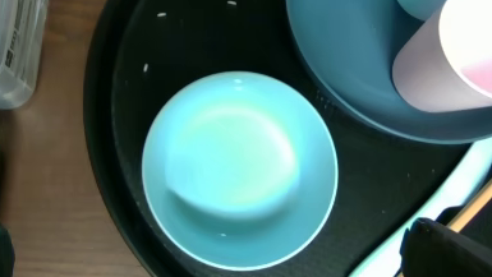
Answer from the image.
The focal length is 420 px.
Give the lateral move that would center the gripper on the pink cup. right by 17.4 cm
is it lined up with the light blue bowl at pixel <238, 148> within 4.9 cm or not nope
Approach-axis distance from fingertips to the light blue bowl at pixel <238, 148>, please. 18.0 cm
Along the gripper's pointing direction, how far is the fingertip plane from the pink cup? 17.5 cm
